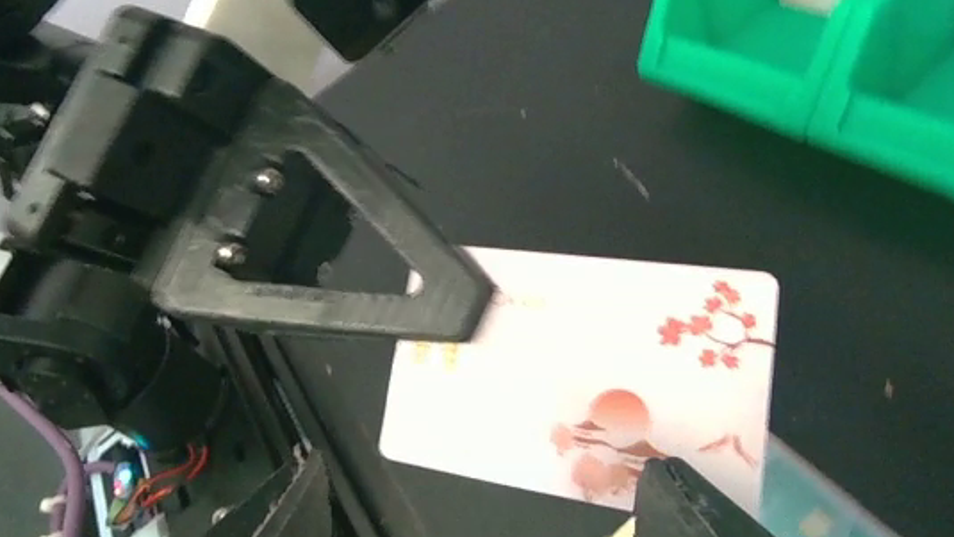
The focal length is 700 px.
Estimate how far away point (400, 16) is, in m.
0.212
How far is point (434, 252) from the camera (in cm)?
16.7
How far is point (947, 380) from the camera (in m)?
0.289
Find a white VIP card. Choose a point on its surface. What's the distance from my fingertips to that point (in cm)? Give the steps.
Where the fingertips would meet: pixel (483, 495), depth ≈ 9.6 cm
White VIP card: pixel (603, 366), depth ≈ 15.4 cm
Ahead = object depth − fingertip depth = 15.4 − 9.6 = 5.8 cm
Right of the fingertips ≈ 2.8 cm
Down from the fingertips ≈ -0.8 cm
Straight-line distance = √(ahead² + right² + down²) = √(5.8² + 2.8² + (-0.8)²) = 6.5 cm
